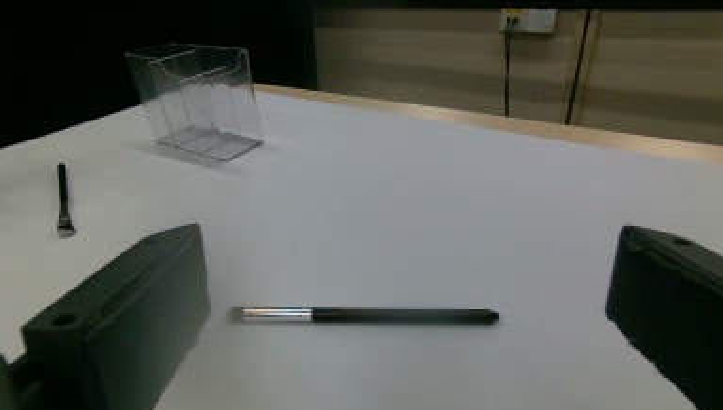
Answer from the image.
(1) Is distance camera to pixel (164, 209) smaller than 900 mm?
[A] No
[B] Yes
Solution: B
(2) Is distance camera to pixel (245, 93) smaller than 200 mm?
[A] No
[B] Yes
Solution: A
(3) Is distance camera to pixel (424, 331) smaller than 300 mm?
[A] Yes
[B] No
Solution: A
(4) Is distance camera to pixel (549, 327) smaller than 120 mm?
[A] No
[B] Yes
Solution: A
